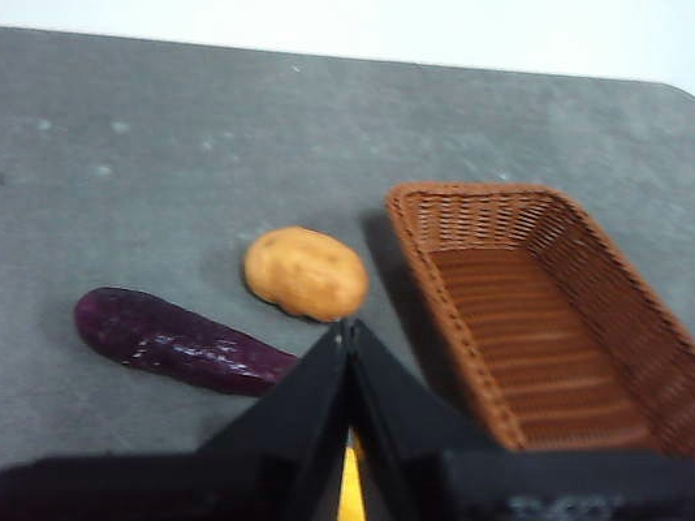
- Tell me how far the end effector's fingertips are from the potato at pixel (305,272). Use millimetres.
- 278 mm
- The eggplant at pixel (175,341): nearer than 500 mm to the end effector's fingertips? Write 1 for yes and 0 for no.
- 1
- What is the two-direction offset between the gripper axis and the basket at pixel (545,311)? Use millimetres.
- Right 168 mm, then down 178 mm
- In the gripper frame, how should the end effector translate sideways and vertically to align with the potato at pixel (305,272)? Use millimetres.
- Left 30 mm, then down 106 mm
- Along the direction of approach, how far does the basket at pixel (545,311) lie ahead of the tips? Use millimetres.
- 330 mm
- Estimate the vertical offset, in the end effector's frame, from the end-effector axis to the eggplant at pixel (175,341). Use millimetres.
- Down 124 mm
